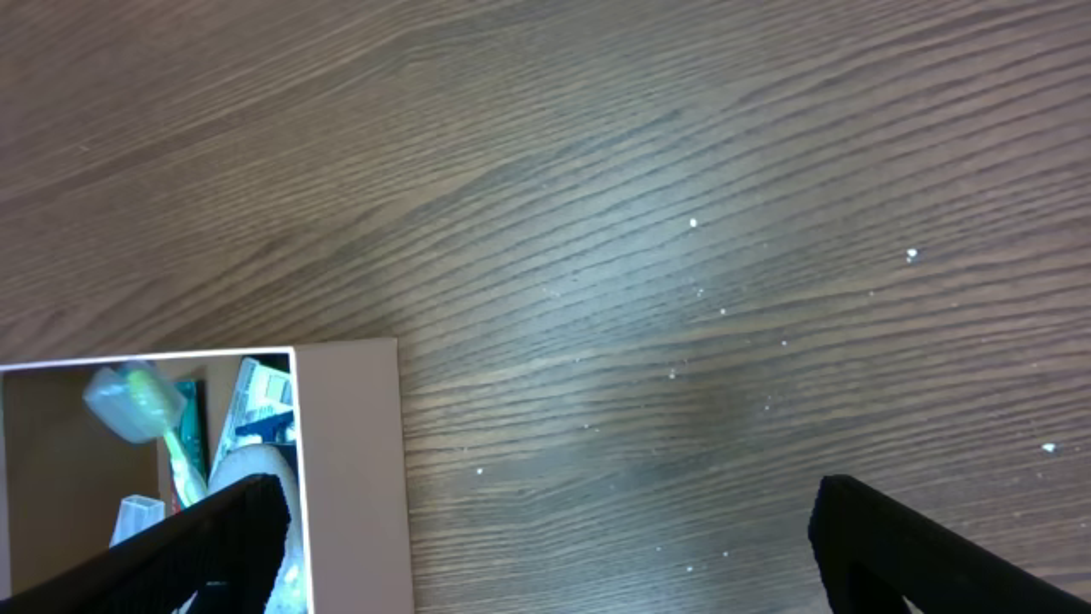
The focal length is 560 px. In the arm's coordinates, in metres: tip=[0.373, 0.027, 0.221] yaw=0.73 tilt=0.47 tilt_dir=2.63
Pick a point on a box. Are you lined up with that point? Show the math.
Box: pixel (74, 468)
Spot straight below the gripper: (607, 372)
Error right in the image ≈ -0.334 m
Error up in the image ≈ -0.066 m
Image right, in the arm's axes = (cos(yaw), sin(yaw)) = (cos(0.73), sin(0.73)) = (0.745, 0.667)
Image up, in the arm's axes = (-sin(yaw), cos(yaw)) = (-0.667, 0.745)
Move = error right · image right + error up · image up = -0.334 · (0.745, 0.667) + (-0.066) · (-0.667, 0.745) = (-0.205, -0.272) m
New position = tip + move = (0.373, 0.027) + (-0.205, -0.272) = (0.168, -0.245) m
Length of the move = √((-0.205)² + (-0.272)²) = 0.341 m
Lined up (within 0.02 m)? 0.341 ≥ 0.02, so no
